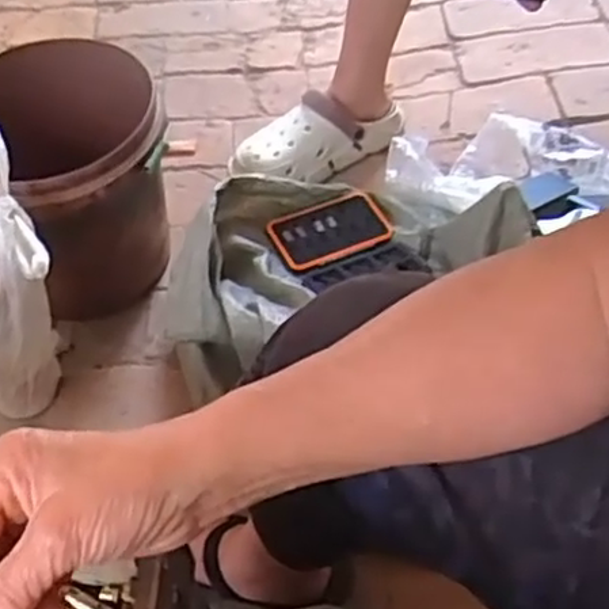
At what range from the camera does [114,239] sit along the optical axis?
1.02 metres

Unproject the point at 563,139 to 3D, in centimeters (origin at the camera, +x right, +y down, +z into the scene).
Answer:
(33.1, -21.3, 112.4)

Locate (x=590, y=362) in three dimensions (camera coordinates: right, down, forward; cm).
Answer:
(12.6, 2.6, 39.2)

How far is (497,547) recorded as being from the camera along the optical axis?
474mm

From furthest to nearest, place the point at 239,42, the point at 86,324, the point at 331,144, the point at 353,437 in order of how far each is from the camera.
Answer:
the point at 239,42 → the point at 331,144 → the point at 86,324 → the point at 353,437

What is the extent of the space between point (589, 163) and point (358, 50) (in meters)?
0.33

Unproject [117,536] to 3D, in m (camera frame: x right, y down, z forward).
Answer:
(-0.076, 0.094, 0.348)

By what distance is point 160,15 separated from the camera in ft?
4.98

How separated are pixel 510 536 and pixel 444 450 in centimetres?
9.3

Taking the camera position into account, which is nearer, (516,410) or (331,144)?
(516,410)

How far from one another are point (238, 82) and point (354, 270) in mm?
619

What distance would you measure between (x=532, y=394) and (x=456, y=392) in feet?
0.11

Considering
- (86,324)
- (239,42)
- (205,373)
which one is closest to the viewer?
(205,373)

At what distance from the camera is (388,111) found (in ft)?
4.07

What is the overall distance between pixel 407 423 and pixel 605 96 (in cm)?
99.2

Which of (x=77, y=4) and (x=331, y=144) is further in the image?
(x=77, y=4)

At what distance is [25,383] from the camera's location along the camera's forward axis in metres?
0.94

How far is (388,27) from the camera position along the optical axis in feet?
3.70

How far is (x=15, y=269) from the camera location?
831 millimetres

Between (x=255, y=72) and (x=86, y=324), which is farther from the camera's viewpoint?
(x=255, y=72)

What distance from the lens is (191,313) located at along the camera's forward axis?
2.628 feet

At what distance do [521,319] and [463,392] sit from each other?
43 mm

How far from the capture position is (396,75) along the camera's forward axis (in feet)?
4.50
